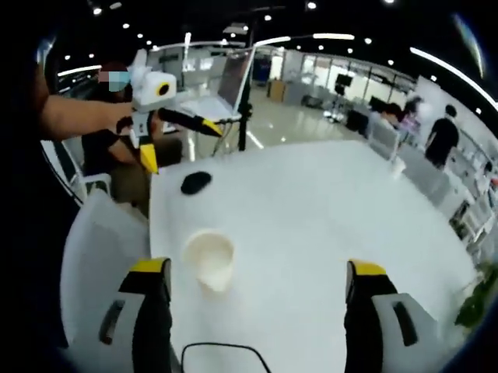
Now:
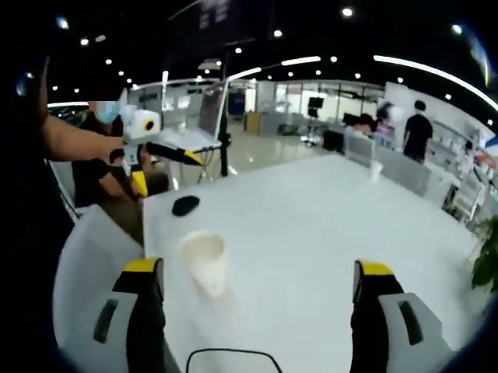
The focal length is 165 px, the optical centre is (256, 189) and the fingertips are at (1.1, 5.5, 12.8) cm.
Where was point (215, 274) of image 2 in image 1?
[220, 277]
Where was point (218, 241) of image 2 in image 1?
[225, 243]
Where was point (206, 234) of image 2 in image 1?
[214, 233]
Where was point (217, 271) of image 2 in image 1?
[224, 272]
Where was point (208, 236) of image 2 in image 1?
[216, 237]
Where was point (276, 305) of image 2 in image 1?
[277, 305]
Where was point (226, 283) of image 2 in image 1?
[231, 278]
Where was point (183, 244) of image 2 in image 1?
[189, 241]
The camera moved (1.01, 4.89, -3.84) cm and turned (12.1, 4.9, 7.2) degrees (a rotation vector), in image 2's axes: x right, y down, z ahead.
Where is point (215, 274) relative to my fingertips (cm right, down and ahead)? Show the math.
Same point in image 1: (220, 277)
Lens distortion: significant, but it mostly cancels in the depth
Corrected for the turn = (220, 277) rotated by (-12.1, -4.9, -7.2) degrees = (214, 337)
Disparity in y = 337 − 274 = 63 px
Pixels from centre = 337 − 189 = 148 px
Depth = (focal length × move down − pixels from centre × move ahead) ÷ disparity = (165 × 4.89 − 148 × (-3.84)) ÷ 63 = (806.85 − (-568.32)) ÷ 63 = 1375.17 ÷ 63 = 21.8 cm
Right of the camera ≈ -6.2 cm
Down from the camera ≈ 12.8 cm
Offset = (right, down, depth) − fingertips = (-6.2, 12.8, 21.8) − (1.1, 5.5, 12.8) = (-7.3, 7.3, 9.0) cm
Is that point where the fingertips would close? no
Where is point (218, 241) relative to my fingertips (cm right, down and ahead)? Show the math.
Same point in image 1: (225, 243)
Lens distortion: small
Corrected for the turn = (225, 243) rotated by (-12.1, -4.9, -7.2) degrees = (216, 292)
Disparity in y = 292 − 241 = 51 px
Pixels from centre = 292 − 189 = 103 px
Depth = (focal length × move down − pixels from centre × move ahead) ÷ disparity = (165 × 4.89 − 103 × (-3.84)) ÷ 51 = (806.85 − (-395.52)) ÷ 51 = 1202.37 ÷ 51 = 23.6 cm
Right of the camera ≈ -5.8 cm
Down from the camera ≈ 7.8 cm
Offset = (right, down, depth) − fingertips = (-5.8, 7.8, 23.6) − (1.1, 5.5, 12.8) = (-6.9, 2.3, 10.8) cm
Is that point where the fingertips would close? no
